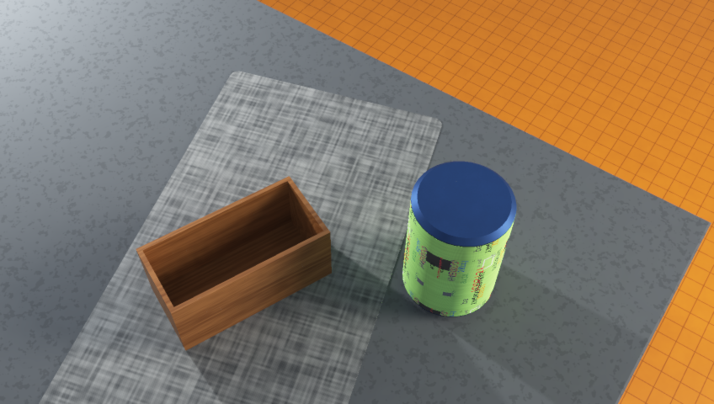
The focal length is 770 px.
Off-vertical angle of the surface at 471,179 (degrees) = 90
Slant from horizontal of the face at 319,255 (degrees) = 90
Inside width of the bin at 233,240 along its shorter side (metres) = 0.056
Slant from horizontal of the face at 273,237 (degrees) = 0
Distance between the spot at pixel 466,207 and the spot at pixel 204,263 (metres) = 0.224
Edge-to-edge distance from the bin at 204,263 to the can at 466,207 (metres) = 0.057
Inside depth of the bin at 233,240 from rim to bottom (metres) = 0.056
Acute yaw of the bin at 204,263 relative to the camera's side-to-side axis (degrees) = 32
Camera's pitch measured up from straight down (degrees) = 36
